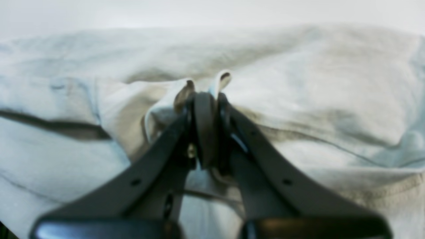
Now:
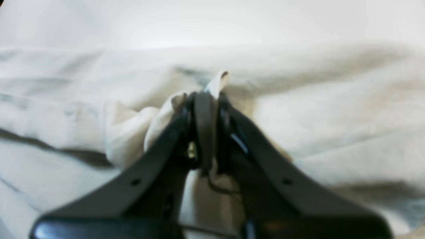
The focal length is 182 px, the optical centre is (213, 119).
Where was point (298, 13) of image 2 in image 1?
out of view
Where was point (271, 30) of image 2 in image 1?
out of view
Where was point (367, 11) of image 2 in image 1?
out of view
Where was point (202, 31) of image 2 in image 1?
out of view
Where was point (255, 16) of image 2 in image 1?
out of view
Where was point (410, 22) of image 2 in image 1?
out of view
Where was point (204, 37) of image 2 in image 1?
out of view
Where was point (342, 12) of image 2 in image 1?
out of view
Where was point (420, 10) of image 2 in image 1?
out of view
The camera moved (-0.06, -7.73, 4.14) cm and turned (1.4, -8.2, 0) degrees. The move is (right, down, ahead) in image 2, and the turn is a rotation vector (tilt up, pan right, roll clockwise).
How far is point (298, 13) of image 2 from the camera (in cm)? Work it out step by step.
Same point in image 1: out of view, so can't triangulate
Estimated depth ≈ 12.2 cm
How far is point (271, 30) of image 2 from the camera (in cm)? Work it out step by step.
Same point in image 1: out of view, so can't triangulate
Estimated depth ≈ 12.5 cm
